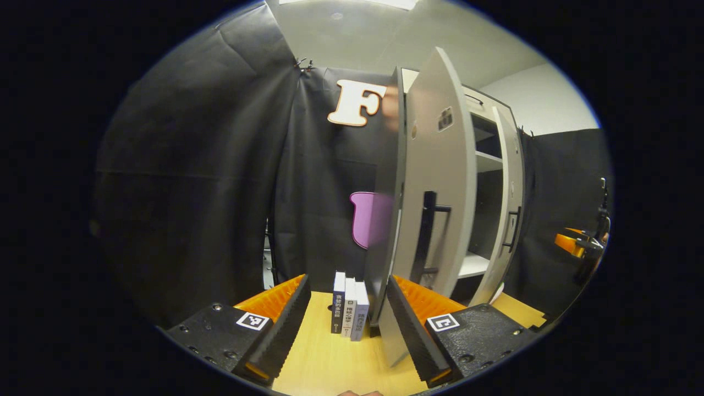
[request] Straight-line distance, the spot at pixel (471, 159) to the spot at pixel (328, 273) (cm)? Just the number.
[reply] 80.0
[request] I need to know which of the spot at pixel (215, 250) and the spot at pixel (460, 196) is farther from the camera.
[reply] spot at pixel (215, 250)
[request] What is the distance between the camera and the spot at pixel (328, 273) (cm)? Just the number.
[reply] 77.5
